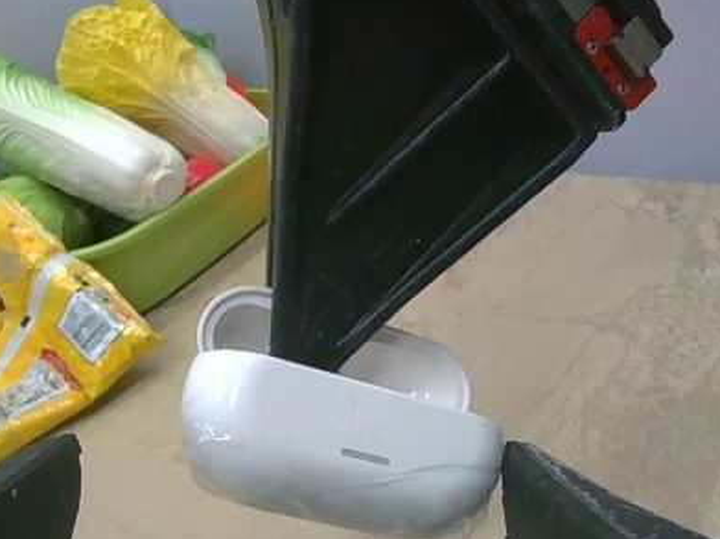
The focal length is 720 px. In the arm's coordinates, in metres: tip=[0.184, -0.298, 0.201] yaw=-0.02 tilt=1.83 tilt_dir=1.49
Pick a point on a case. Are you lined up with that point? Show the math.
Case: at (341, 444)
Where the gripper would land, going straight down: (286, 466)
Error right in the image ≈ 0.014 m
Error up in the image ≈ -0.014 m, after correcting for the viewing angle (in raw pixels, the point is above the landing spot)
Image right, in the arm's axes = (cos(yaw), sin(yaw)) = (cos(-0.02), sin(-0.02)) = (1.000, -0.020)
Image up, in the arm's axes = (-sin(yaw), cos(yaw)) = (0.020, 1.000)
Move = error right × image right + error up × image up = 0.014 × (1.000, -0.020) + (-0.014) × (0.020, 1.000) = (0.014, -0.014) m
New position = tip + move = (0.184, -0.298) + (0.014, -0.014) = (0.198, -0.312) m
Distance to move = √(0.014² + (-0.014)²) = 0.01980 m
Lined up (within 0.02 m)? 0.01980 < 0.02, so yes
